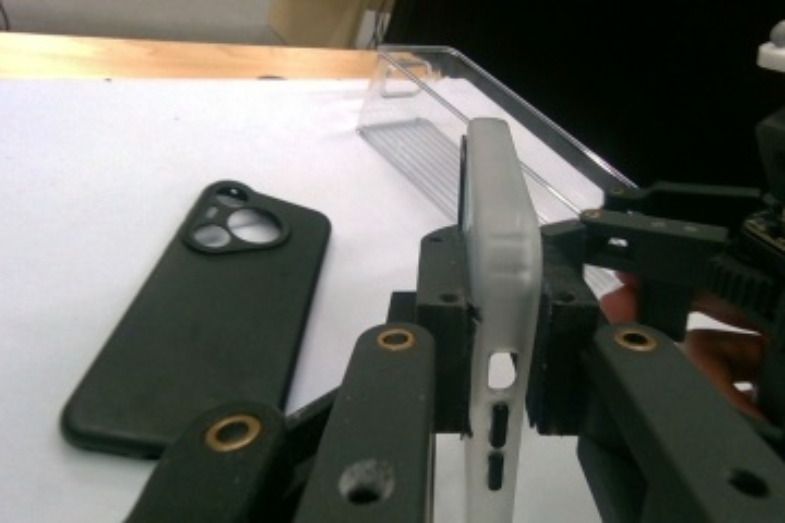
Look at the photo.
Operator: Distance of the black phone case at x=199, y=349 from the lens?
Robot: 20.6 cm
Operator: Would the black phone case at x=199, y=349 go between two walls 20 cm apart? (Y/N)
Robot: Y
